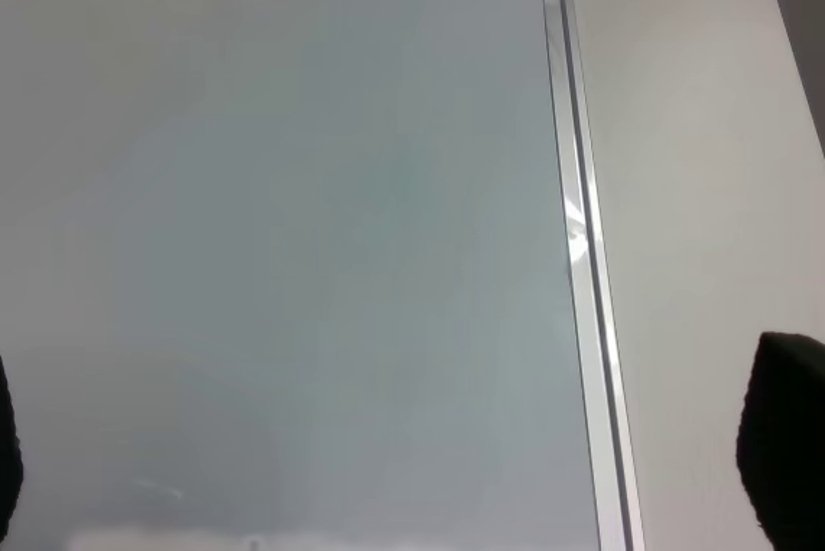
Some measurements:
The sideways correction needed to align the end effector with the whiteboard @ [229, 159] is 62 mm to the left.
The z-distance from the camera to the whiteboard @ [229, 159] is 447 mm.
